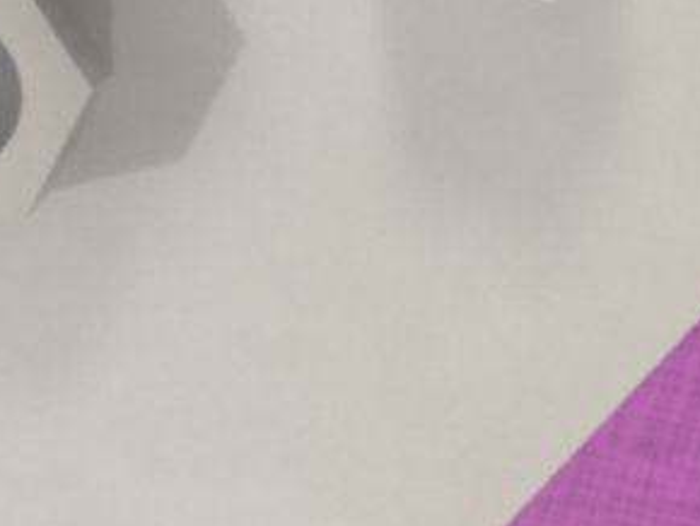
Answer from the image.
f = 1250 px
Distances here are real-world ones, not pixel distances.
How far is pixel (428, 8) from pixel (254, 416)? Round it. 7 cm.
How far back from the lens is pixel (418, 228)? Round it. 21 cm.
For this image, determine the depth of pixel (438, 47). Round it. 20 cm.
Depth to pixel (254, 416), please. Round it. 22 cm.
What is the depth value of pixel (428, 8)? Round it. 20 cm.
